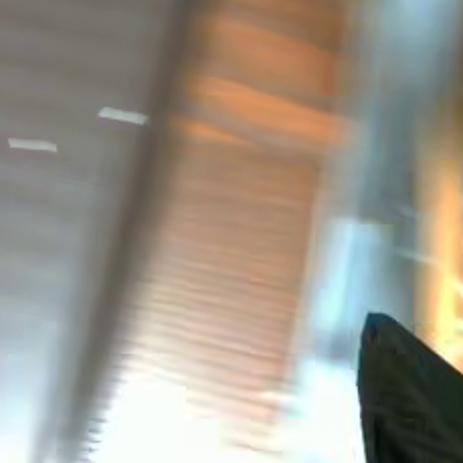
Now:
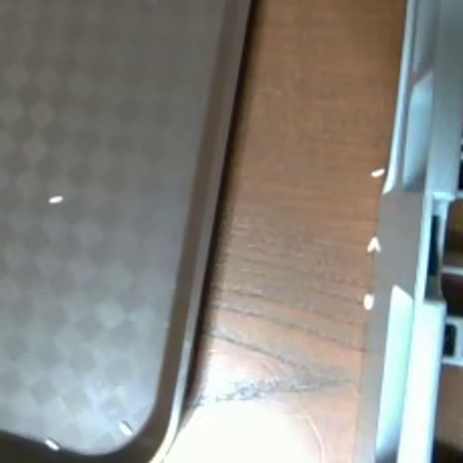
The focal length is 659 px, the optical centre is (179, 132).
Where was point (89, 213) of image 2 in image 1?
out of view
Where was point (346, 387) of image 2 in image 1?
out of view
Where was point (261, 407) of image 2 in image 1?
out of view
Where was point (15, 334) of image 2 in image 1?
out of view
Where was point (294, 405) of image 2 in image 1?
out of view
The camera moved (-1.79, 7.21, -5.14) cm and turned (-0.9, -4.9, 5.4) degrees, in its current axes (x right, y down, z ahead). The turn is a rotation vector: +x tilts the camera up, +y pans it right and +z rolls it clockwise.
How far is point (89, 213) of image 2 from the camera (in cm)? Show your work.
Same point in image 1: out of view, so can't triangulate
Depth by eye ≈ 31.9 cm
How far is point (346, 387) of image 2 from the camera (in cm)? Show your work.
Same point in image 1: out of view, so can't triangulate
Depth by eye ≈ 28.7 cm
